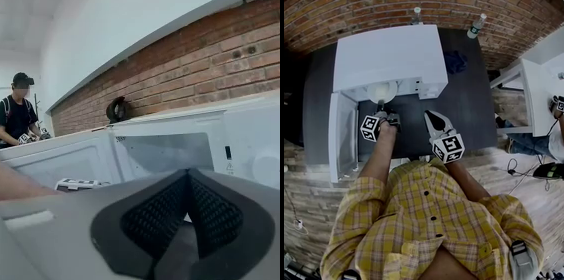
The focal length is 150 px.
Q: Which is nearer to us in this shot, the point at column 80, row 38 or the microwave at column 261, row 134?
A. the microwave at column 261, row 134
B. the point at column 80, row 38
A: A
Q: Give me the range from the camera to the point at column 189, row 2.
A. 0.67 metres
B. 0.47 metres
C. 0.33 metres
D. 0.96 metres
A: B
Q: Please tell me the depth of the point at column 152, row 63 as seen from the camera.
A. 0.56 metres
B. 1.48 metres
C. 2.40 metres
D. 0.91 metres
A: D
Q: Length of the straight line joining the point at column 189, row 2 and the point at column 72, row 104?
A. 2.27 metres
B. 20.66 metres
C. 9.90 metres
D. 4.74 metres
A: A
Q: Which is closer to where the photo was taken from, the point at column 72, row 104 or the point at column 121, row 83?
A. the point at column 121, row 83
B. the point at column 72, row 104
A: A
